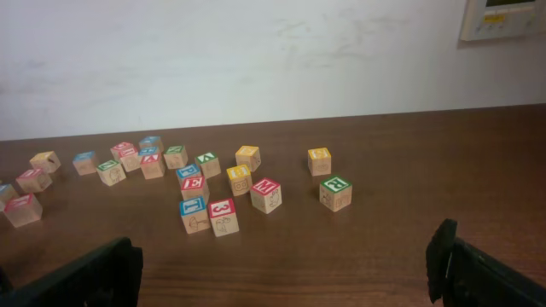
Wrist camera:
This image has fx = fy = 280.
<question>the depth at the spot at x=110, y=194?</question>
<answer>0.437 m</answer>
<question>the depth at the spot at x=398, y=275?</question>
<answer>0.268 m</answer>
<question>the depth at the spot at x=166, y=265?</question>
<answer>0.306 m</answer>
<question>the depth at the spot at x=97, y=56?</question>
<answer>0.576 m</answer>
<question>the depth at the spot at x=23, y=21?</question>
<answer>0.551 m</answer>
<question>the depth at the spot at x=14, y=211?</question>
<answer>0.382 m</answer>
